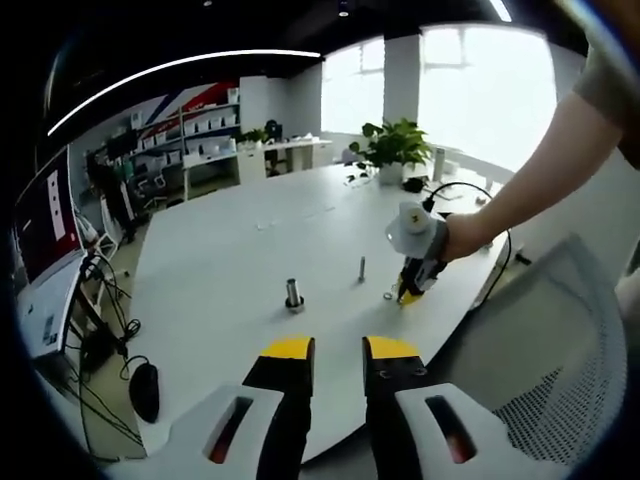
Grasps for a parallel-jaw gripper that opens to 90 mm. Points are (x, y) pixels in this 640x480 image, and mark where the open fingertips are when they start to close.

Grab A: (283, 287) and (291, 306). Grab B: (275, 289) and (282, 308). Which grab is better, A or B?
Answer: A

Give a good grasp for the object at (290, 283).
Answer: [[278, 303], [308, 287]]

